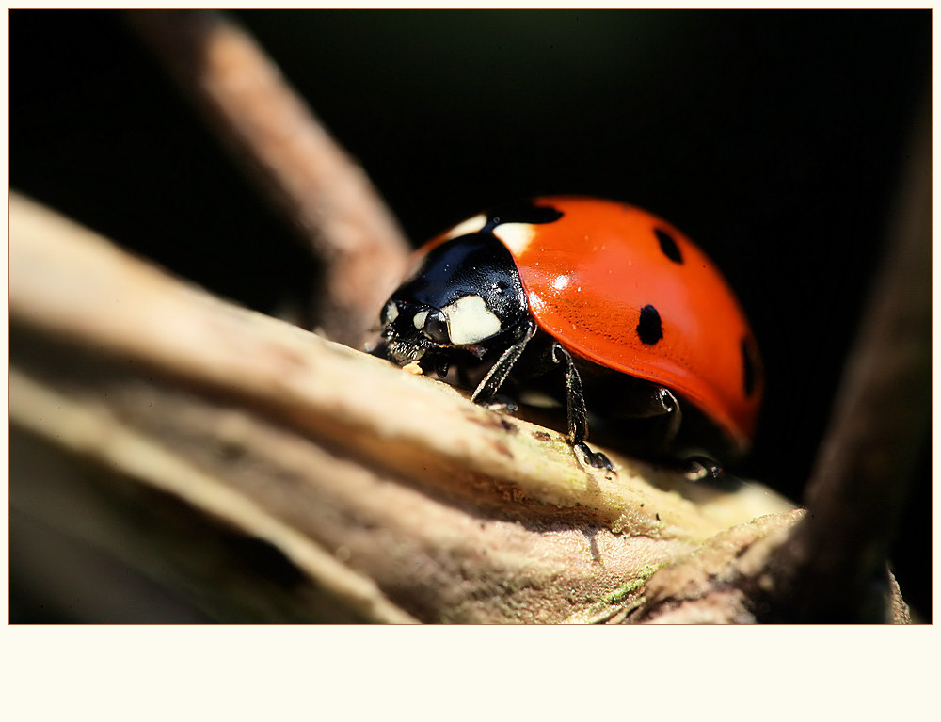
Query: Tell me how far into the scene the ladybug sits, measured from the camera. Measure in inches.
Result: 0.8 in
Query: Work out how far the dry wooden branch @ (332, 448) is from the camera's viewpoint. Measure in inches.
Result: 0.7 in
Query: How far off is the surface at (812, 560) from whoever took this picture, in inches?
Result: 0.6 in
Query: Find the distance between the surface at (82, 69) and the camera.
Options: 0.2 in | 1.0 in | 0.5 in | 0.3 in
Result: 1.0 in
Query: is the surface at (808, 607) further away than 1.3 in from cam
Options: No | Yes
Result: No
Query: Range to the surface at (511, 494)?
Options: 3.1 in | 0.7 in | 1.5 in
Result: 0.7 in
